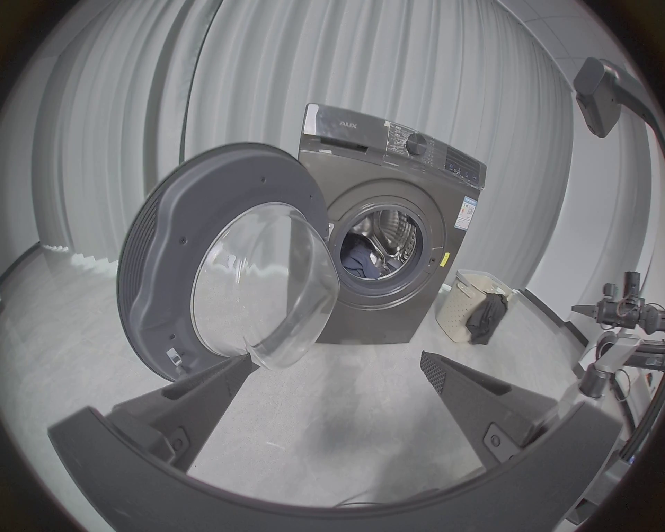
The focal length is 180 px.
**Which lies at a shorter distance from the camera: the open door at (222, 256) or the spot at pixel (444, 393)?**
The spot at pixel (444, 393)

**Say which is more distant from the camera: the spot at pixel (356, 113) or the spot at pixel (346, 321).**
The spot at pixel (346, 321)

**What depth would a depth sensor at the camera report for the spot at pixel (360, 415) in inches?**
About 19.9in

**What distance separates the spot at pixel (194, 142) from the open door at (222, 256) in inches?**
About 39.7in

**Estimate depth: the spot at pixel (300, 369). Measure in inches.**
About 25.1in

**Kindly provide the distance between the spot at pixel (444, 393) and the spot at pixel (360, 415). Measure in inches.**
About 25.0in

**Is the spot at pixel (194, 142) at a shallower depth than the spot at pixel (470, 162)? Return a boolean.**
False

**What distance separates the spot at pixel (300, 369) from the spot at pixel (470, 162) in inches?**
About 37.3in

